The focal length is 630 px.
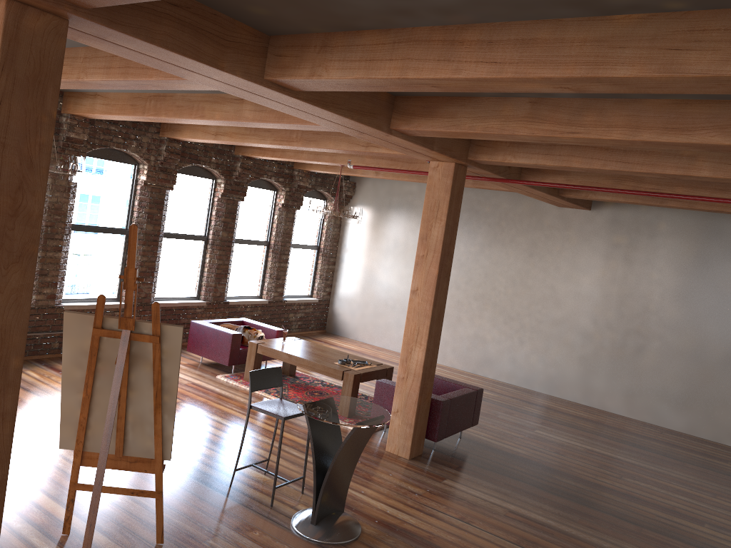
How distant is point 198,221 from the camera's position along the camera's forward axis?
33.3 ft

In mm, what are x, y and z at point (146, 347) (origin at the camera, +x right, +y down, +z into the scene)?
(-1323, 619, 3824)

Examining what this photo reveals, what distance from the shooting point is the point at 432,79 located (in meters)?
3.25

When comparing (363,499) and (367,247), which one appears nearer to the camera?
(363,499)

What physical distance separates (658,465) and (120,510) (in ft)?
20.0

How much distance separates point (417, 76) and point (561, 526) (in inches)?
166

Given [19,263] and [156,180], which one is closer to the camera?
[19,263]

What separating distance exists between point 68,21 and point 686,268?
8.97m

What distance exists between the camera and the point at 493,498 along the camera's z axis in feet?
19.2

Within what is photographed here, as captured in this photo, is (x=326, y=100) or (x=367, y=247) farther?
(x=367, y=247)

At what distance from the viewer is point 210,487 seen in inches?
205

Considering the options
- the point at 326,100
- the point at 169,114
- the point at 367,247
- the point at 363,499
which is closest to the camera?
the point at 326,100

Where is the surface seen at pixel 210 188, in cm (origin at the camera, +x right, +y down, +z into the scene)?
(-251, -92, 1027)

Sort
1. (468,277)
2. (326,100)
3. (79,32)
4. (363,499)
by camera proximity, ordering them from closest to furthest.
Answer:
1. (79,32)
2. (326,100)
3. (363,499)
4. (468,277)

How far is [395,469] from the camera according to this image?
6.20m

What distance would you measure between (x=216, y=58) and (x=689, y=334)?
8.34 m

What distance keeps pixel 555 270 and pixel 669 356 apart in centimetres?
213

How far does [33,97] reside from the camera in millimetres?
2903

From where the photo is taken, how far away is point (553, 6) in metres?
2.74

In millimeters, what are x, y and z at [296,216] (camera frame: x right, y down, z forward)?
(-1318, -540, 12096)

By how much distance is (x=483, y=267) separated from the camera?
36.6 feet

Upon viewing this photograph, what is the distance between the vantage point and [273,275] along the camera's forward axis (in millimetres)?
11553

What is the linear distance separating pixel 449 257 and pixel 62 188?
5.01 m
